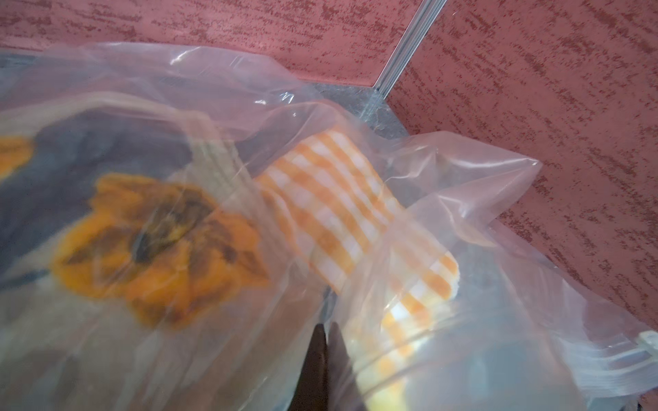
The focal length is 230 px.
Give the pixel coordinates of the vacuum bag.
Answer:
[463, 171]

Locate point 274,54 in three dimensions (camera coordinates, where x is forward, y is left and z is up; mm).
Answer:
(436, 98, 264)

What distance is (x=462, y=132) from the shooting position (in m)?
0.53

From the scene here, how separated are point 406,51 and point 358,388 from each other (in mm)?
658

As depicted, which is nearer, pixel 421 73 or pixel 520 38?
pixel 520 38

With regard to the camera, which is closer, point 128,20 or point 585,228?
point 128,20

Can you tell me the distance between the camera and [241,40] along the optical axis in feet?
1.29

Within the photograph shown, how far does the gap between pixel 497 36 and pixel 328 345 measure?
0.60 meters

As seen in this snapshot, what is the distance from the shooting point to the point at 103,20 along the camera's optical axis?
0.30 metres

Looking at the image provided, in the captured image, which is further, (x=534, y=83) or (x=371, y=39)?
(x=371, y=39)

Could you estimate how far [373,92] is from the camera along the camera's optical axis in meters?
0.58

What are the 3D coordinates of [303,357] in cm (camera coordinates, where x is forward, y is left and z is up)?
(15.9, 1.6, -10.0)

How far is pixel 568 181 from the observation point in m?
0.41

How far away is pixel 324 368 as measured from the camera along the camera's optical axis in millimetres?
70

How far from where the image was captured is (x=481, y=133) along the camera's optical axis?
499mm

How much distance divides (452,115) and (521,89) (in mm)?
128

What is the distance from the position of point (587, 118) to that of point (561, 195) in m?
0.12

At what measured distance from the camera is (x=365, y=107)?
1.746 ft
